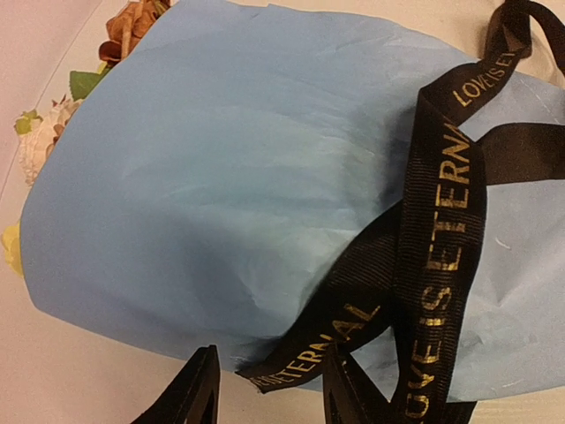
The camera is separated from point (26, 299) by 22.4 centimetres.
Point (227, 389) sits 15.2 centimetres from the camera.
The camera is separated from point (359, 396) by 6.2 centimetres.
Point (63, 107) lies at a distance from point (227, 389) of about 19.0 centimetres.
The range from the camera to point (63, 107) is 13.8 centimetres.
Measured from the camera, point (380, 11) sits behind point (152, 380) by 3.1 centimetres.
